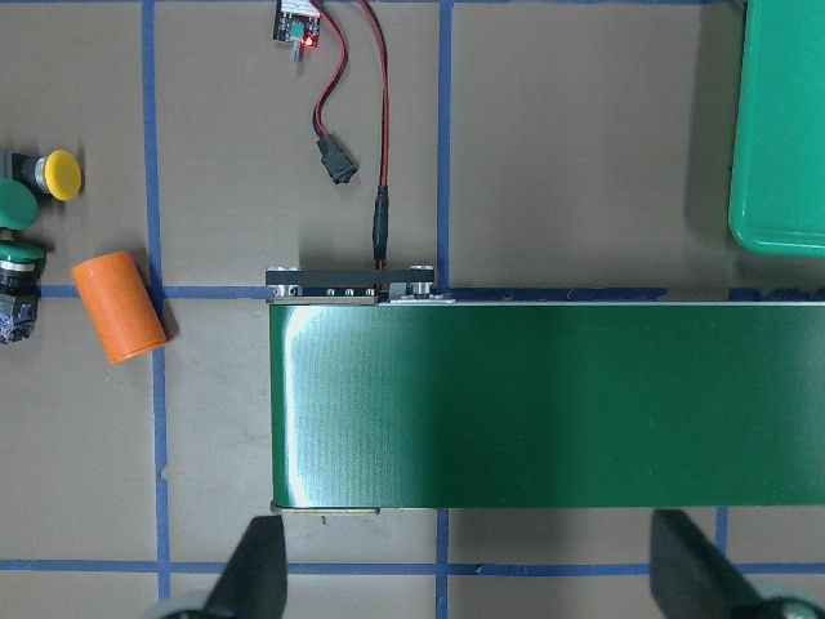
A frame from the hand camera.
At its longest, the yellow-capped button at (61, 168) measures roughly 4 cm.
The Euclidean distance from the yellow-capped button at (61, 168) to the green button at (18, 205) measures 4 cm.
